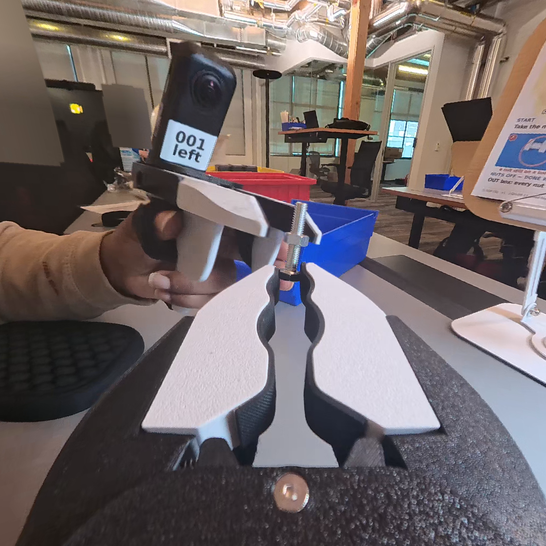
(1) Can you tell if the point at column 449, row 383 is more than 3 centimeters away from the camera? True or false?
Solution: True.
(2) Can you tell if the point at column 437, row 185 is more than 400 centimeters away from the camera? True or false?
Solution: False.
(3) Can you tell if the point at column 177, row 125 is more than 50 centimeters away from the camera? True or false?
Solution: False.
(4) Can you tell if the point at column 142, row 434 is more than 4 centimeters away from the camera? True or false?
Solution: True.
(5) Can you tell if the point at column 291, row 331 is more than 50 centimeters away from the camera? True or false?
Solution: False.
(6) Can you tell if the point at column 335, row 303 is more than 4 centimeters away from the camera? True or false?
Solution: True.
